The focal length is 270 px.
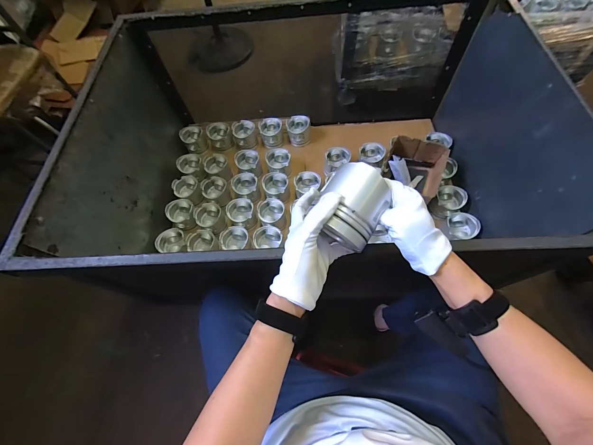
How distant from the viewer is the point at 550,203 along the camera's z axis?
2.009 feet

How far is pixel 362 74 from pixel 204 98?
96.4 cm

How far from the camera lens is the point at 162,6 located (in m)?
2.10

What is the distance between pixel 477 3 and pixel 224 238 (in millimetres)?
1026

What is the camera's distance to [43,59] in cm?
114.9

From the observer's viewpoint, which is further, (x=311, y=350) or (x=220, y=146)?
(x=220, y=146)

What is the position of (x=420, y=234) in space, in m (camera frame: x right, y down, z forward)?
(0.149, 0.014, 0.327)

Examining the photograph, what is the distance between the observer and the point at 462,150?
941 millimetres

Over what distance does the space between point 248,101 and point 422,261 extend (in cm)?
159.9

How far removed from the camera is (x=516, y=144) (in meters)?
0.70

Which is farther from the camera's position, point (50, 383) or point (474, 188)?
point (50, 383)

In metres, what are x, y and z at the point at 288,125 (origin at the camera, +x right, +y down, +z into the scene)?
(-0.032, -0.393, 1.104)

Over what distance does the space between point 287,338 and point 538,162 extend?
0.72 meters

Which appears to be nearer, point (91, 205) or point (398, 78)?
point (91, 205)

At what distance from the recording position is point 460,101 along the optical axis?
37.09 inches

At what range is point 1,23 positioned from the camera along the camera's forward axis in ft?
3.69

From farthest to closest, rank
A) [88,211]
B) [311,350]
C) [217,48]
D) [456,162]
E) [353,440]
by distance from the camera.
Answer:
1. [217,48]
2. [456,162]
3. [311,350]
4. [88,211]
5. [353,440]

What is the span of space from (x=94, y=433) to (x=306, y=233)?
46.29 inches

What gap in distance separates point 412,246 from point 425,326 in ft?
0.38

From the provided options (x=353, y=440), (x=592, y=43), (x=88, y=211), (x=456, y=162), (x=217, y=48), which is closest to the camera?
(x=353, y=440)

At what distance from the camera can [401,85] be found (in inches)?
49.37

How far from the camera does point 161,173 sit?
100.1 centimetres

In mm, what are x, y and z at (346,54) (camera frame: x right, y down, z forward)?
(209, -707, 1147)
